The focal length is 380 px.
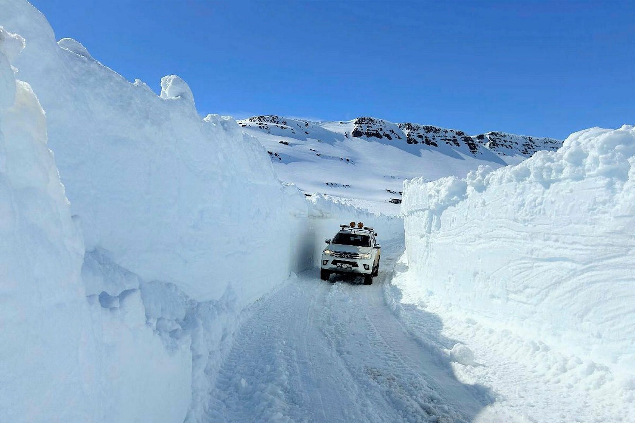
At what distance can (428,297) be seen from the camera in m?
9.92

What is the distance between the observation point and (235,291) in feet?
25.9

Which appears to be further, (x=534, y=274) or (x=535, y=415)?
(x=534, y=274)

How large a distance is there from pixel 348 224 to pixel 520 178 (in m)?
15.8

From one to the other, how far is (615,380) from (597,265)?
1.36 metres

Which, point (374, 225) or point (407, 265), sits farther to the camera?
point (374, 225)

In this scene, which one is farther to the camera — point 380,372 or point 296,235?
point 296,235

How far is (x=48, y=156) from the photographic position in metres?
2.67

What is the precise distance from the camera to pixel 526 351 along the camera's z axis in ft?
18.7

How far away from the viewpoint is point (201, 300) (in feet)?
21.9

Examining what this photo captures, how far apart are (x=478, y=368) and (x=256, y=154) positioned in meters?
7.20

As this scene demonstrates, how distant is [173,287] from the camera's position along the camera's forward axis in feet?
19.0

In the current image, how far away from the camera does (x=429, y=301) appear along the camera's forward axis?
9.58 meters

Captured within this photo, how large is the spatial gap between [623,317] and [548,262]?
127 centimetres

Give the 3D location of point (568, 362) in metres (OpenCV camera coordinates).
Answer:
(3.33, 2.01, 5.07)

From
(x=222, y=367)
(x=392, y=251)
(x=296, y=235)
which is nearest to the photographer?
(x=222, y=367)

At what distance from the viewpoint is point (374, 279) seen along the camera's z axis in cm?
1328

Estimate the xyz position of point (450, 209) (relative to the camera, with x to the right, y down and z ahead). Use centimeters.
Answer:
(334, -6, 959)

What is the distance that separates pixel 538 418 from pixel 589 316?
5.34ft

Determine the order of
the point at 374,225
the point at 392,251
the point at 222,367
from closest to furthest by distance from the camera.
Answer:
the point at 222,367
the point at 392,251
the point at 374,225

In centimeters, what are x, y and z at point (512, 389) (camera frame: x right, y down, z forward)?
(247, 227, 485)

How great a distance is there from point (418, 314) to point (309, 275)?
216 inches

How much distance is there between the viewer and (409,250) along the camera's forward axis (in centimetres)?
1426
